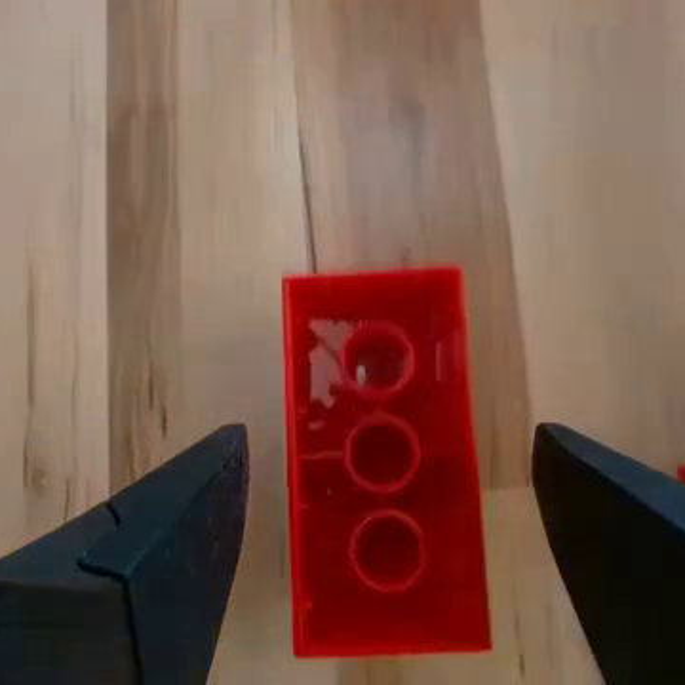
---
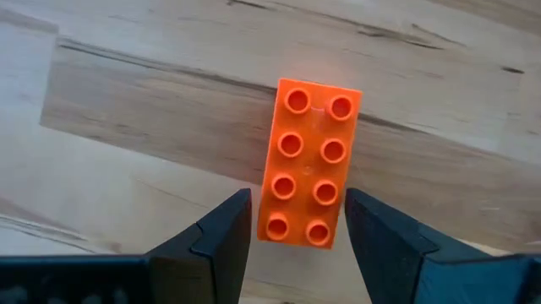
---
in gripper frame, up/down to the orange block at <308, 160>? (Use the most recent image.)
17 millimetres up.
